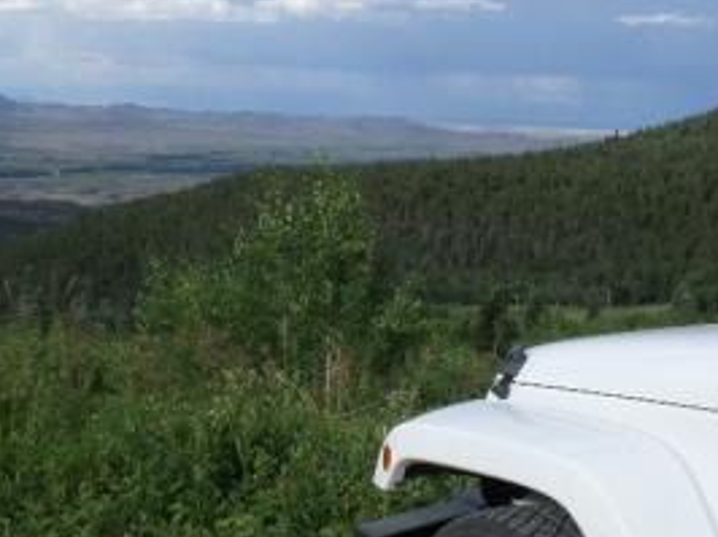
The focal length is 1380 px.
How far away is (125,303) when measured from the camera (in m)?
11.7

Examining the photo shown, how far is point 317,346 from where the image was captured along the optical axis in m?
10.4

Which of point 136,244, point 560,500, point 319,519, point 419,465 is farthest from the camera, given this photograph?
point 136,244

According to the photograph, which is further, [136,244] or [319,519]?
[136,244]

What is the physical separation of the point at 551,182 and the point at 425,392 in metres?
50.9

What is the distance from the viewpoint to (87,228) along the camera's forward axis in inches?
2176

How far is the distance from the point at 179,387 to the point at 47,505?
2.71 m

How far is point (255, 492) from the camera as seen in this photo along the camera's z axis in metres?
6.02

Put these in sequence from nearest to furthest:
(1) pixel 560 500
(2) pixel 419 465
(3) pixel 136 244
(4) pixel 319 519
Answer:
(1) pixel 560 500
(2) pixel 419 465
(4) pixel 319 519
(3) pixel 136 244

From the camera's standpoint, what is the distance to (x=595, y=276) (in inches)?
1309

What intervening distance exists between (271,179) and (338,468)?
702cm

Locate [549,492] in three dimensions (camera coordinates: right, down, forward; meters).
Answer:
(0.42, 0.49, 2.99)

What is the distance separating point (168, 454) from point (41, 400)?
1062mm

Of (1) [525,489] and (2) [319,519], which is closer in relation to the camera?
(1) [525,489]

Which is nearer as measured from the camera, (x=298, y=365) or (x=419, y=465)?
(x=419, y=465)

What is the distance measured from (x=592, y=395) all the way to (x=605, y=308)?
1511 centimetres

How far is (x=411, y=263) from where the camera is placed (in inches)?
565

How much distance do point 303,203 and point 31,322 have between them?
8.98 ft

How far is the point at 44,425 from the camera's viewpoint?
6.62 meters

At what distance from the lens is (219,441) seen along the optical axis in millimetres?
6313

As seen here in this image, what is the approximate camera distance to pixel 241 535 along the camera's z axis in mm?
5648

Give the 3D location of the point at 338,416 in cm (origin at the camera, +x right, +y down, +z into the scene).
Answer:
(-10, 75, 697)

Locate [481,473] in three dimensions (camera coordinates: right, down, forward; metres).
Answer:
(0.30, 0.49, 3.29)
